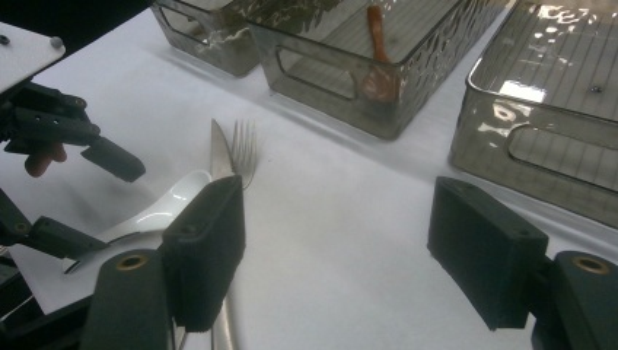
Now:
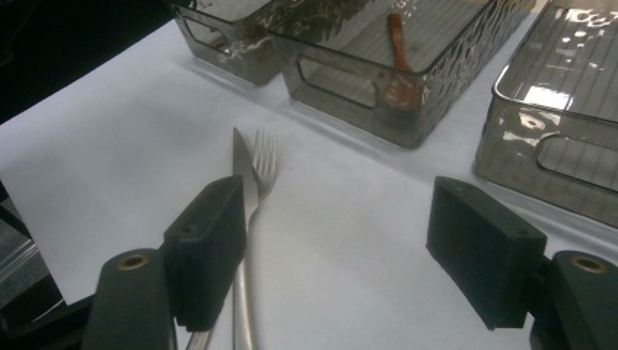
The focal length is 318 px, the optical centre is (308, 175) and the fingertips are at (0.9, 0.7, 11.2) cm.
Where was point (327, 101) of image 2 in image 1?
[306, 92]
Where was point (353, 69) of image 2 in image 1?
[332, 60]
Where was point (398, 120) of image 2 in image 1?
[377, 111]
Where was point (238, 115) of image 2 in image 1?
[216, 107]
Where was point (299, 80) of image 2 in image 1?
[278, 72]
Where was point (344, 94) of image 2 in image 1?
[324, 85]
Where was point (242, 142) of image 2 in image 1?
[221, 133]
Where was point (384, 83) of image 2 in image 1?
[362, 75]
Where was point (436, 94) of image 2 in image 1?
[413, 85]
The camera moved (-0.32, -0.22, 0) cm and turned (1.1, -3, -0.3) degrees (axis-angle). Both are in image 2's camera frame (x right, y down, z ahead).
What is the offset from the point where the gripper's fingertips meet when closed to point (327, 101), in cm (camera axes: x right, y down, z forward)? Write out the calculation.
Same point in image 1: (306, 92)
Lens distortion: small
Corrected for the turn = (306, 92) rotated by (-1.1, 3, 0.3) degrees = (323, 98)
Disparity in x = 323 - 327 = -4 px, too small to triangulate
Depth by eye ~ 29.4 cm
Right of the camera = (x - centre x) * depth / focal length = (327 - 308) * 29.4 / 318 = 1.8 cm
Down from the camera = (y - centre y) * depth / focal length = (101 - 175) * 29.4 / 318 = -6.8 cm
From the fingertips = (right, down, depth) - fingertips = (1.8, -6.8, 29.4) - (0.9, 0.7, 11.2) = (0.9, -7.5, 18.2) cm
Between the fingers? no
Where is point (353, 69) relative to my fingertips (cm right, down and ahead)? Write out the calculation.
Same point in image 1: (332, 60)
Lens distortion: small
Corrected for the turn = (332, 60) rotated by (-1.1, 3, 0.3) degrees = (349, 66)
Disparity in x = 349 - 353 = -4 px, too small to triangulate
Depth by eye ~ 23.9 cm
Right of the camera = (x - centre x) * depth / focal length = (353 - 308) * 23.9 / 318 = 3.4 cm
Down from the camera = (y - centre y) * depth / focal length = (69 - 175) * 23.9 / 318 = -8.0 cm
From the fingertips = (right, down, depth) - fingertips = (3.4, -8.0, 23.9) - (0.9, 0.7, 11.2) = (2.5, -8.7, 12.7) cm
Between the fingers? no
